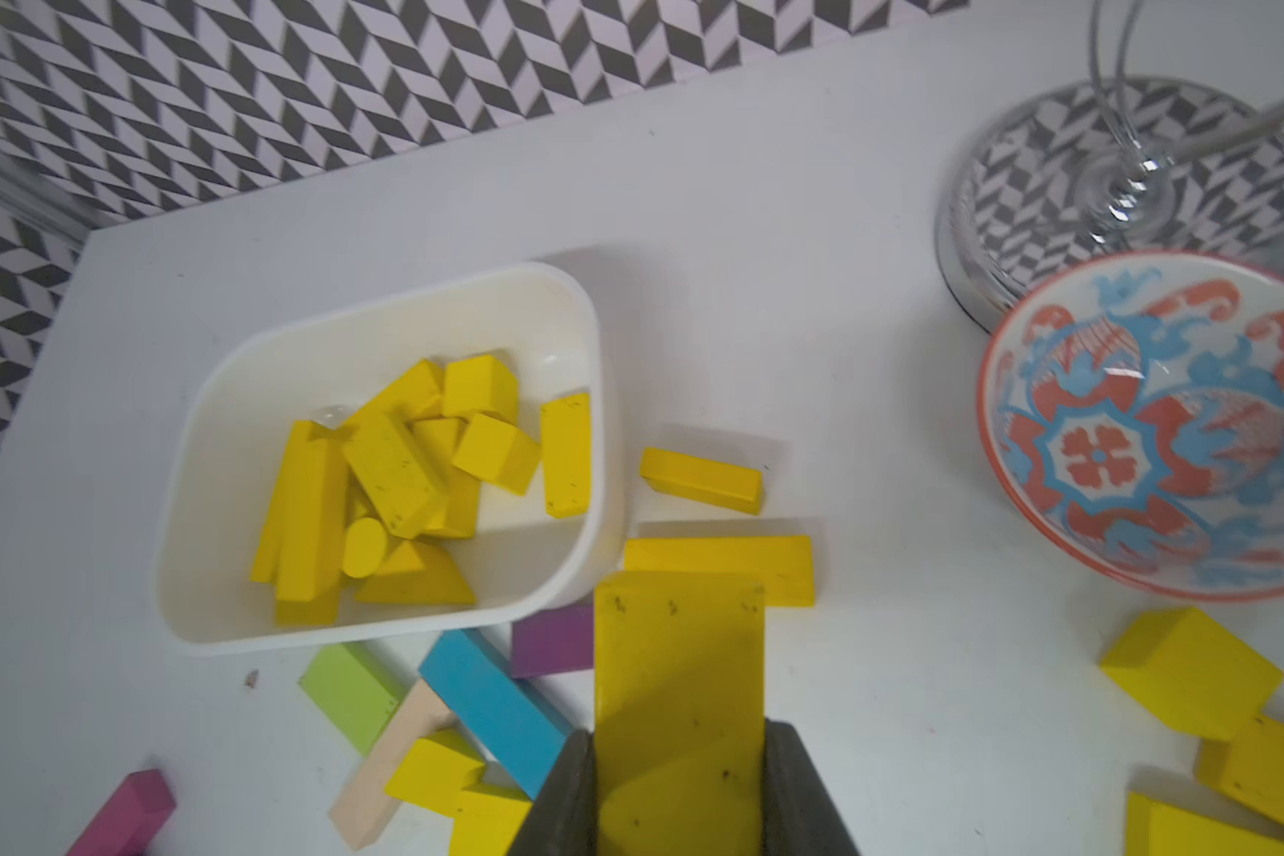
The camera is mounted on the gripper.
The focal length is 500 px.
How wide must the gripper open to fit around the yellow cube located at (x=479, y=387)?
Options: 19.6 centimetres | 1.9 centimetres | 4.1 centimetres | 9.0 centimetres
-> 4.1 centimetres
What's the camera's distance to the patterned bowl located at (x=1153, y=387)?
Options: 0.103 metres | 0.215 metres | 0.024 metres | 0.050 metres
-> 0.215 metres
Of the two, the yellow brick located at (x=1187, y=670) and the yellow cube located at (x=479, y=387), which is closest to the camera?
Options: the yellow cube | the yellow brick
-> the yellow brick
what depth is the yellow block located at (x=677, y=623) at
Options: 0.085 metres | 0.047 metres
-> 0.085 metres
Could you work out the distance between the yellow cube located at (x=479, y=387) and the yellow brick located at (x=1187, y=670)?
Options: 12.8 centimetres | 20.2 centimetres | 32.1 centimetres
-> 32.1 centimetres
